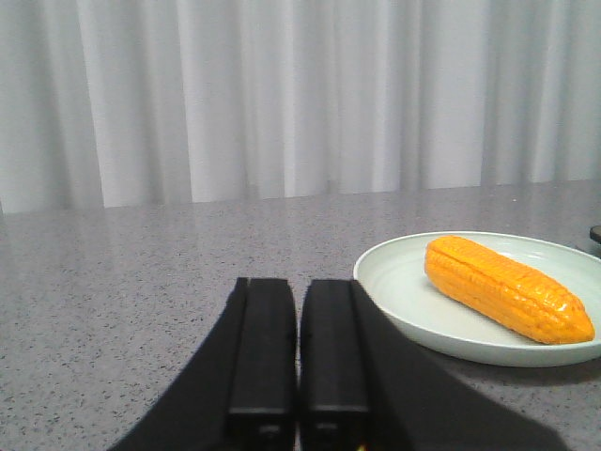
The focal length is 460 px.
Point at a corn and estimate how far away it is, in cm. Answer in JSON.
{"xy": [510, 291], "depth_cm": 29.9}
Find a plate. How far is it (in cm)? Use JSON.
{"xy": [418, 315], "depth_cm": 33.5}
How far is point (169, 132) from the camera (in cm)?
70.3
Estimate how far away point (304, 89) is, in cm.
68.4
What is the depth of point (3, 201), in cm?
69.3
